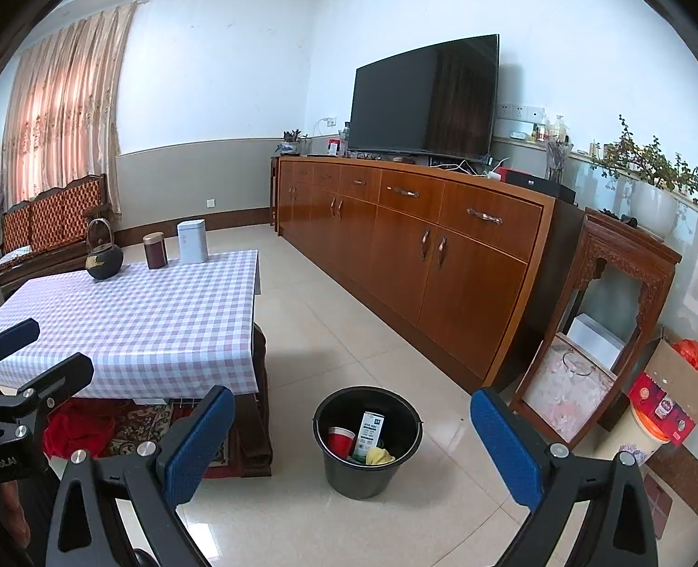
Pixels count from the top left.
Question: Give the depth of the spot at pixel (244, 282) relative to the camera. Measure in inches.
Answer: 26.4

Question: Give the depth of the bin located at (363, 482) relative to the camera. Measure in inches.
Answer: 20.1

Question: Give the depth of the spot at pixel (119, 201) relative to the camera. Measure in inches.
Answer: 82.1

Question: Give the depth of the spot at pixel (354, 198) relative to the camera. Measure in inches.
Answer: 56.5

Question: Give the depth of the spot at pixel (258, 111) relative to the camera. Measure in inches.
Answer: 97.7

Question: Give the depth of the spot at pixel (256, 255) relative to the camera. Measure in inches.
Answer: 33.1

